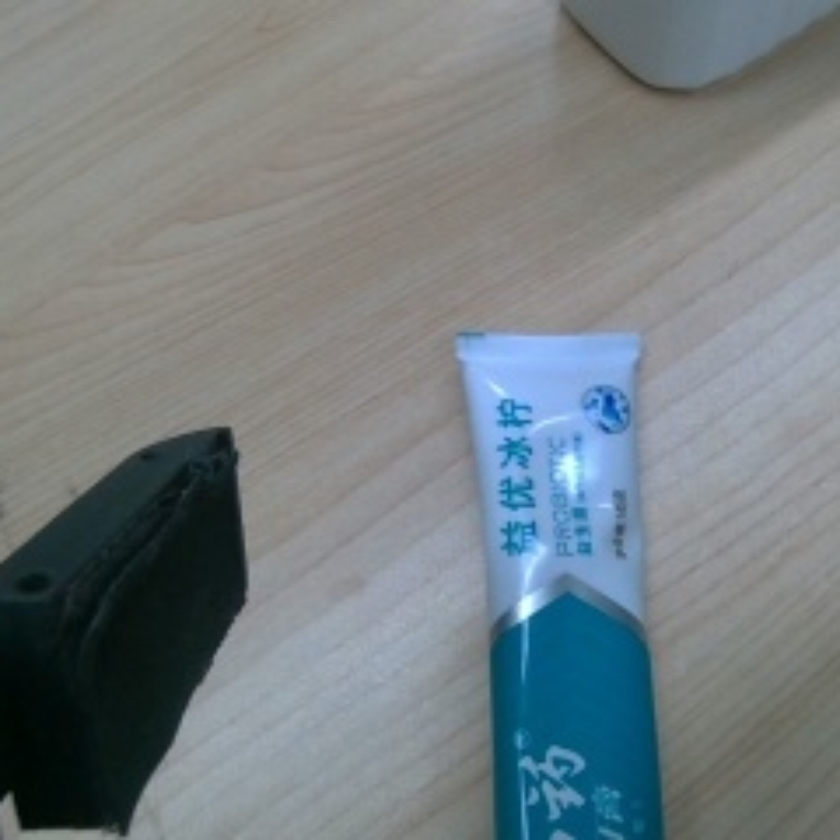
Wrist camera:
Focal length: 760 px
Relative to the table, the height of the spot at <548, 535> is twenty millimetres.
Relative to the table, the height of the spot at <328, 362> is zero millimetres.
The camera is one hundred eighty-five millimetres above the table.
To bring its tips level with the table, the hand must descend seventy-five millimetres.
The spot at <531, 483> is nineteen millimetres above the table.
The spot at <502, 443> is eighteen millimetres above the table.
